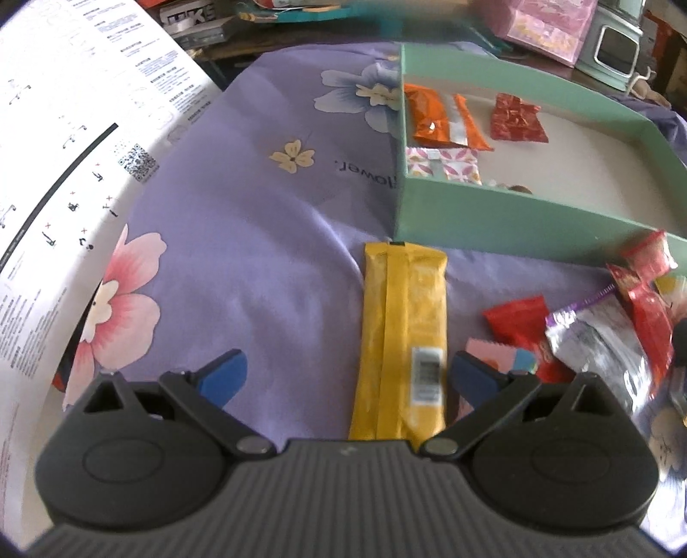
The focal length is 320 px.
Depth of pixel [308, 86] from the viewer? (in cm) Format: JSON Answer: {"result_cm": 32.1}
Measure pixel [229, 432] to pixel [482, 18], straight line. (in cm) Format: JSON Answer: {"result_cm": 66.0}
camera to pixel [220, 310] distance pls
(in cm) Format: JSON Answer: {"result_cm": 18.6}
